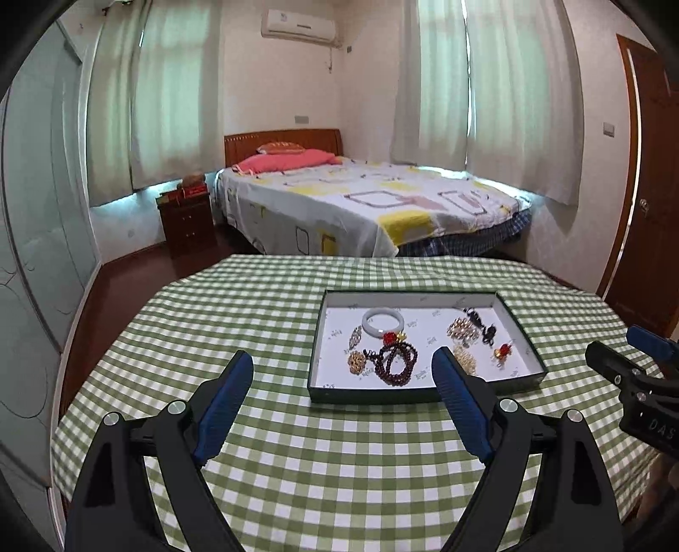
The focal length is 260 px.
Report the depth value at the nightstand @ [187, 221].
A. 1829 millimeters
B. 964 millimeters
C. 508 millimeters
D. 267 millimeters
A. 1829 millimeters
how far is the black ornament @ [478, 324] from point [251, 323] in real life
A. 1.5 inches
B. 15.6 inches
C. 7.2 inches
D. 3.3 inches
B. 15.6 inches
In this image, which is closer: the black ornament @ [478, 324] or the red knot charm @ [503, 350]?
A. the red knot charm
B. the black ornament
A. the red knot charm
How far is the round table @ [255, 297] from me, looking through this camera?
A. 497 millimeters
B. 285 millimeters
A. 497 millimeters
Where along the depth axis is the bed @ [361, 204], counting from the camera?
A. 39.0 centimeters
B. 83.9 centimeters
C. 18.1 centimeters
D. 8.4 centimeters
B. 83.9 centimeters
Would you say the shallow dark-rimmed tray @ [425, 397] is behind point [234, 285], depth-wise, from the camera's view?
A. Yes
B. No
B. No
